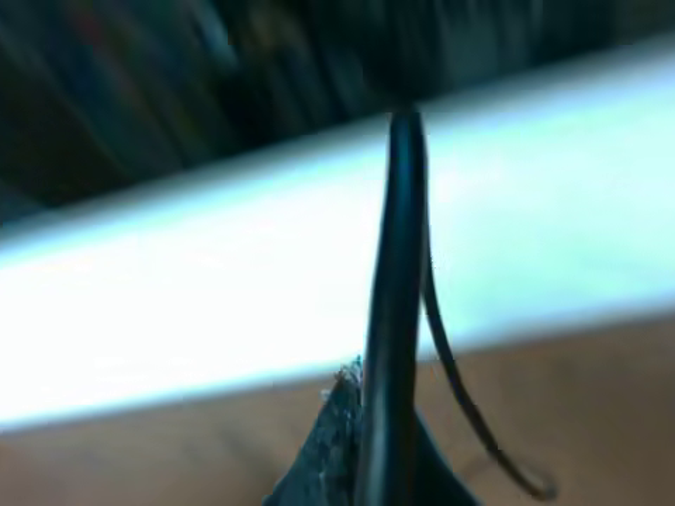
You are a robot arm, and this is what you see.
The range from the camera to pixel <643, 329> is 0.661 m.
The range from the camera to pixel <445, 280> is 0.651 m.
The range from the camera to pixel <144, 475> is 0.764 m.
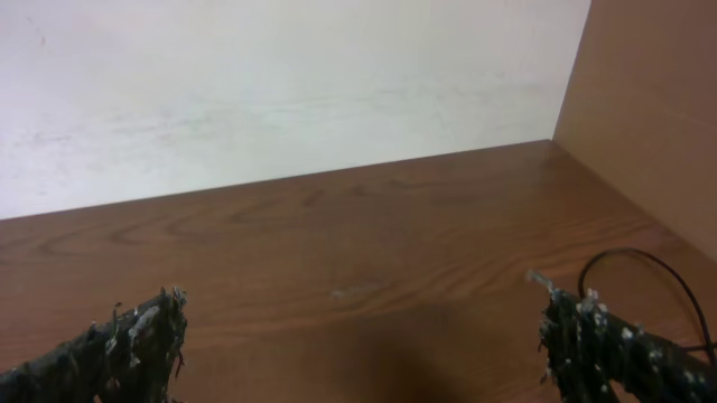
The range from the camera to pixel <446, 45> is 0.636 m.
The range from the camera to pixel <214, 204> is 0.681 m.
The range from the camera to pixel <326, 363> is 0.426 m.
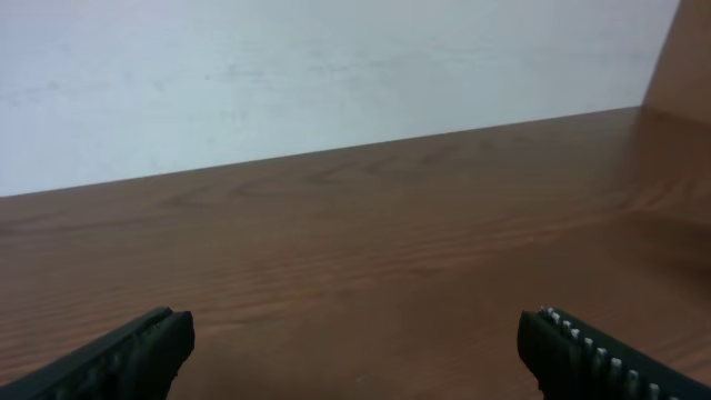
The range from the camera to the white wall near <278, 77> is 0.562 m.
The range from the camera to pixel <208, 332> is 0.304 m.
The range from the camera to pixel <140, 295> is 0.342 m.
